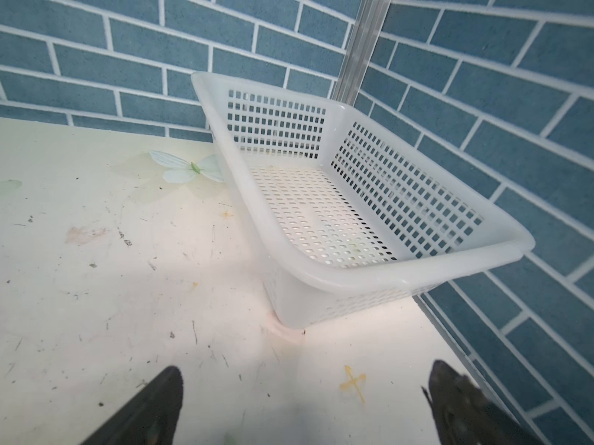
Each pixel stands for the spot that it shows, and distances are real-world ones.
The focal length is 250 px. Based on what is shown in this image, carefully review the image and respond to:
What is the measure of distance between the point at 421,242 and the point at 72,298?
1.147 ft

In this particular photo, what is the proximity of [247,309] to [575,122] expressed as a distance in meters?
0.327

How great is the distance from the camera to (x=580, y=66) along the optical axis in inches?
8.58

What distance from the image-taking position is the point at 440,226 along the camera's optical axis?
0.296 meters

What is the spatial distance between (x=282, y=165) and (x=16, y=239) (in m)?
0.320

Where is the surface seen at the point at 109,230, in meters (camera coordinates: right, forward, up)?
(-0.175, 0.236, -0.007)

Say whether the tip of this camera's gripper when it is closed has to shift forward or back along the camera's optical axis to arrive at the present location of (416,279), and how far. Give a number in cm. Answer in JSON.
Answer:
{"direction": "forward", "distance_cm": 4.6}

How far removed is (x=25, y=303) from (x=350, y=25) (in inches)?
19.61

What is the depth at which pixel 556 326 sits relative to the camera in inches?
8.78

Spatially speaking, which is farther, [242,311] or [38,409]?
[242,311]

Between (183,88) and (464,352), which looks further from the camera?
(183,88)

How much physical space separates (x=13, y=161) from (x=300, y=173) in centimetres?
34.5

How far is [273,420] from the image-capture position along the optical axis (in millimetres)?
158

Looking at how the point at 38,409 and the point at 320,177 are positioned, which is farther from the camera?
the point at 320,177

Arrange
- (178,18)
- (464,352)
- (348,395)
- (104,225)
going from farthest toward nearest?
(178,18) > (464,352) > (104,225) > (348,395)

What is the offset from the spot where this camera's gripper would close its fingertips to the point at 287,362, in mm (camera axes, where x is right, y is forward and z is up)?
(-7, 96, -47)

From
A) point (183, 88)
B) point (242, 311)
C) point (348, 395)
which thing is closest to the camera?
point (348, 395)

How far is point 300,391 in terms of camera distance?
176mm

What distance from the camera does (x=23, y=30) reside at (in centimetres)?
30.8

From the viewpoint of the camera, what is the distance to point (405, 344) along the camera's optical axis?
231 millimetres

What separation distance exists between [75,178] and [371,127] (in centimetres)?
38.9

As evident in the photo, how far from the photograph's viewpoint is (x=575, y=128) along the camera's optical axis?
220 mm

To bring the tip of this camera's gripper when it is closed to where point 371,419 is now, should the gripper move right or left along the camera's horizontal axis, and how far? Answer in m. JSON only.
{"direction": "right", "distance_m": 0.053}

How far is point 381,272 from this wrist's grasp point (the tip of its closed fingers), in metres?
0.066

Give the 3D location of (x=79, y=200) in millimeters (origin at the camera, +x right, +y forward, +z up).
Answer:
(-217, 254, 20)

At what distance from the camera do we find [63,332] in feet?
0.542

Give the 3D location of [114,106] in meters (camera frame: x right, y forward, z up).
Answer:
(-0.267, 0.376, 0.158)
